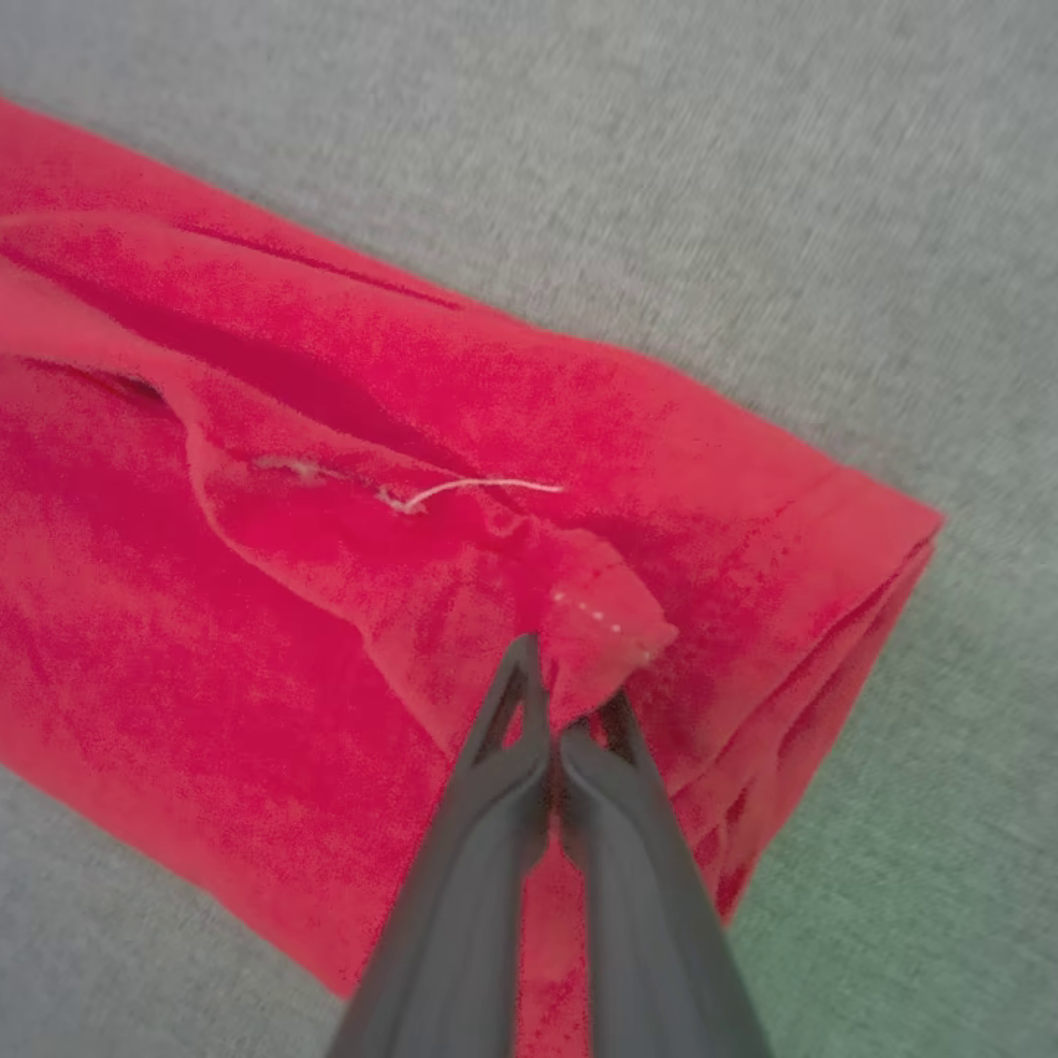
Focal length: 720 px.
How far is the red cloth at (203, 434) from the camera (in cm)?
15.8
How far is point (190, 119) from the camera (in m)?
0.169
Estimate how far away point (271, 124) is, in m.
0.164
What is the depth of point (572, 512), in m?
0.124
